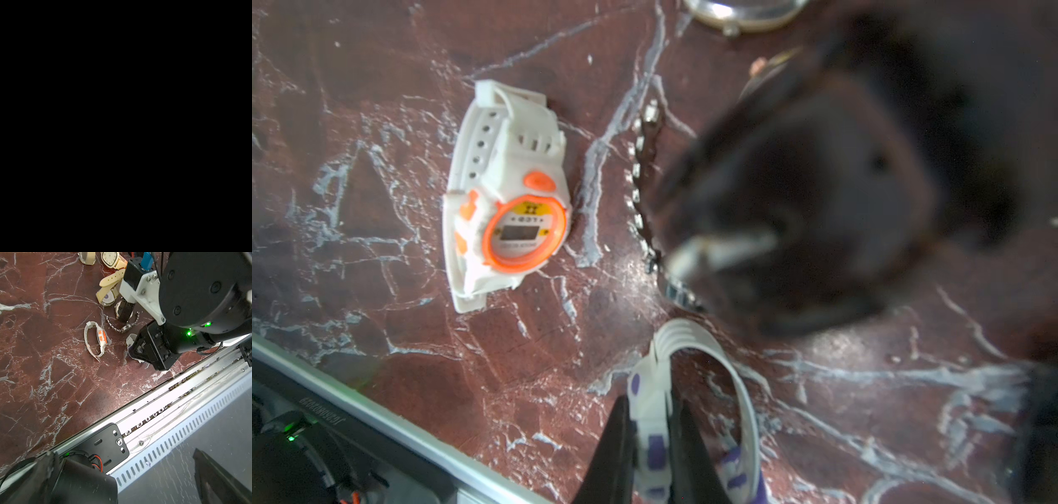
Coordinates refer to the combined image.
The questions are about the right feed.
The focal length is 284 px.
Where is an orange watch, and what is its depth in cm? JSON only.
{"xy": [508, 196], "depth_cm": 7.4}
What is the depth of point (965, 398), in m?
0.078
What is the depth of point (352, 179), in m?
0.128
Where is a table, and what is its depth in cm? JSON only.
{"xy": [382, 349], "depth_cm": 15.2}
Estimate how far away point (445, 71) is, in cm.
10.2
